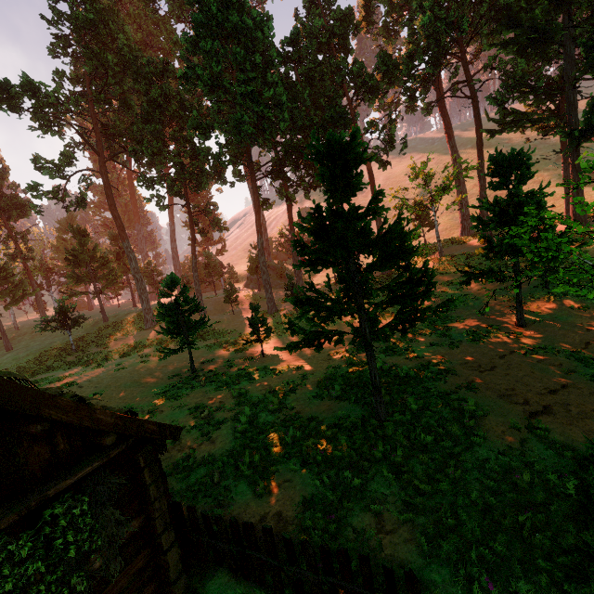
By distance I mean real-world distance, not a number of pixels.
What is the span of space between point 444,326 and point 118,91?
3488 cm

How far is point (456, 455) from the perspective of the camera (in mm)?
7555

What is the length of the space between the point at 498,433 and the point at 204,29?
30.2 metres

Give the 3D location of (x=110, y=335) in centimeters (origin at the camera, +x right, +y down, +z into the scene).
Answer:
(-1922, 398, 3067)

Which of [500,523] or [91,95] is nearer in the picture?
[500,523]

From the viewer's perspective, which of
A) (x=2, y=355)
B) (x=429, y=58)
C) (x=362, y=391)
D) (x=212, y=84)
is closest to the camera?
(x=362, y=391)

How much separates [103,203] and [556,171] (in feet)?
271

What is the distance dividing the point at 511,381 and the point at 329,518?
811cm

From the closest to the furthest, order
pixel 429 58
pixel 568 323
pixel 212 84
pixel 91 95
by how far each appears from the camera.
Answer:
pixel 568 323
pixel 212 84
pixel 429 58
pixel 91 95

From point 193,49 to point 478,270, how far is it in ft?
88.9

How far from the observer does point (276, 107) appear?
23688 millimetres

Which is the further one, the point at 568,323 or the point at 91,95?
the point at 91,95

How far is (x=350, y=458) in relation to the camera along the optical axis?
8375 millimetres

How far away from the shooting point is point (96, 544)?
5.14m

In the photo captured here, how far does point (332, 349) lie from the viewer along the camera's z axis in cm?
1775

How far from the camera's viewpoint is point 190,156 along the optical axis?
90.9ft

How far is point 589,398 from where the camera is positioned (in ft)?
30.9

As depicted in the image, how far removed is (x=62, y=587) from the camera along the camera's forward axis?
187 inches

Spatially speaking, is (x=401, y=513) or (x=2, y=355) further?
(x=2, y=355)

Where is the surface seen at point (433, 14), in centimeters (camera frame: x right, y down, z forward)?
(1142, -2358, 2478)

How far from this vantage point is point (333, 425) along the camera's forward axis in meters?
9.98

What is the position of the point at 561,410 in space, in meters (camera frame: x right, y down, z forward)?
(7.84, 3.36, 8.79)

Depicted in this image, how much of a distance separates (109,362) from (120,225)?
45.3 feet
